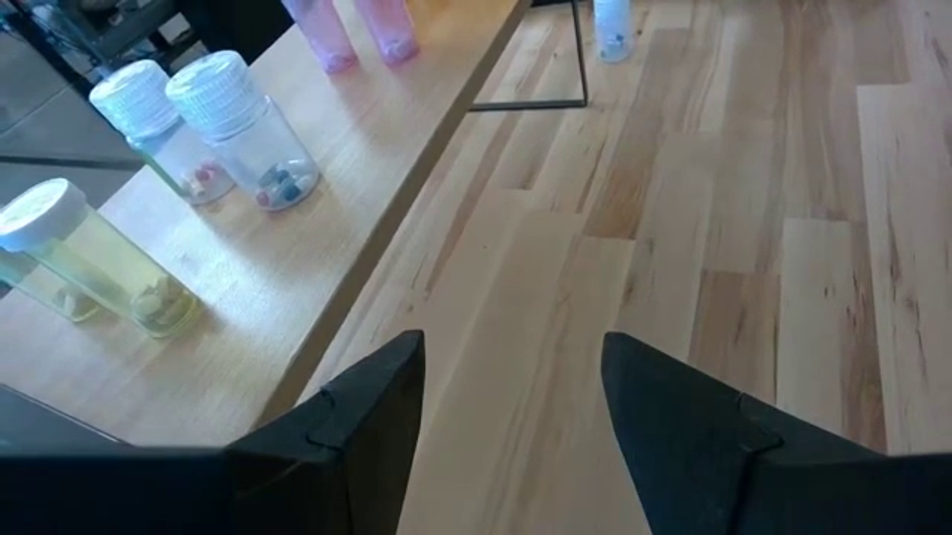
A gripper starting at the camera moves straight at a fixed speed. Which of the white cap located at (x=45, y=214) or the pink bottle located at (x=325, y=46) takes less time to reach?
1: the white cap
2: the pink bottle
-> 1
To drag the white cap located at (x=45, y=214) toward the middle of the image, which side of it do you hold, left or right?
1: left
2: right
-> 2
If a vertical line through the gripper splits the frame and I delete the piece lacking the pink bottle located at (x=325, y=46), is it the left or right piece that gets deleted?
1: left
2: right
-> 2
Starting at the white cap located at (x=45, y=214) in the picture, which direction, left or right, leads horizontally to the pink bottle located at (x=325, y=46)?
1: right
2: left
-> 1
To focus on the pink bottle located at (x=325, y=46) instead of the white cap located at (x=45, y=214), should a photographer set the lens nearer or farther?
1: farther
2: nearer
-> 1
